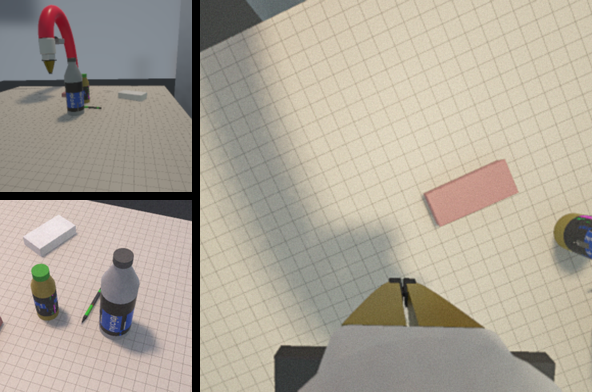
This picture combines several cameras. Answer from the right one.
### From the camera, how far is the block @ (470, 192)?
Somewhere near 23.8 centimeters.

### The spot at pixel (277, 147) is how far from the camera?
I'd say 24.9 centimeters.

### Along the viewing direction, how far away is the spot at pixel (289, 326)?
Roughly 26.6 centimeters from the viewpoint.

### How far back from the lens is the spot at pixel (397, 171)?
The spot at pixel (397, 171) sits about 25.5 centimeters away.

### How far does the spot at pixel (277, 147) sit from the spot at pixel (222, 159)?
My estimate is 6.6 centimeters.

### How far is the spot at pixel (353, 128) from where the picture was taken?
It's about 25.0 centimeters away.

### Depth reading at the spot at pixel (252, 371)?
26.9 centimeters from the camera.

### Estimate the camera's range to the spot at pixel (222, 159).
Looks like 24.9 centimeters.

